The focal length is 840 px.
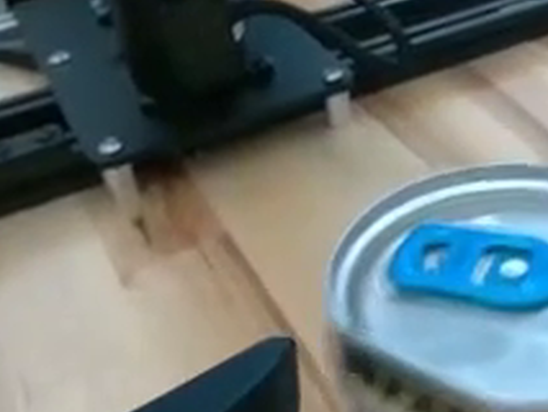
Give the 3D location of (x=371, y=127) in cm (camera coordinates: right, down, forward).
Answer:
(4.8, -3.8, 41.0)

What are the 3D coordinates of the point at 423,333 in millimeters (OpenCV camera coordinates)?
(20, 17, 108)

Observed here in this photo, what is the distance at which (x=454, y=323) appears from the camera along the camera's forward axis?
10.8 cm

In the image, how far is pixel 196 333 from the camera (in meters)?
0.315

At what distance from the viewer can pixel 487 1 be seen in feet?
1.633

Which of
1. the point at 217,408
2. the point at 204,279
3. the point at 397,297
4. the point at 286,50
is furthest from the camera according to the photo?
the point at 286,50

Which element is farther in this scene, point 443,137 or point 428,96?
point 428,96

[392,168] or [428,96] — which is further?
[428,96]

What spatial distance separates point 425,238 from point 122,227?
27.2cm

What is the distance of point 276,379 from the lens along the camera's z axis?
99 mm

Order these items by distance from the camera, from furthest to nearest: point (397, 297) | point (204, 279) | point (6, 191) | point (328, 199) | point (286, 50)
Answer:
1. point (286, 50)
2. point (6, 191)
3. point (328, 199)
4. point (204, 279)
5. point (397, 297)

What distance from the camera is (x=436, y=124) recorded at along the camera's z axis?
40.2 cm

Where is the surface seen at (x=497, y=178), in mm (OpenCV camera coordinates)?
(35, -4, 128)

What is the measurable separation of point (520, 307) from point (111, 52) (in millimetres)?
378

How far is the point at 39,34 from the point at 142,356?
0.242 metres

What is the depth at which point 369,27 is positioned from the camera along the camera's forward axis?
0.478 m

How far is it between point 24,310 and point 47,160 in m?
0.079

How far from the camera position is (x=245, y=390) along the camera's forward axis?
91mm

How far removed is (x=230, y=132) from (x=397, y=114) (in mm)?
83

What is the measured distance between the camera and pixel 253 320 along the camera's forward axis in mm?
316

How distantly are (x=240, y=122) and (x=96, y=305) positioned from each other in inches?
4.22

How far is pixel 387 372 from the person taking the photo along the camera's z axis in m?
0.105

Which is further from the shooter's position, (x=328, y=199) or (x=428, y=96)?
(x=428, y=96)
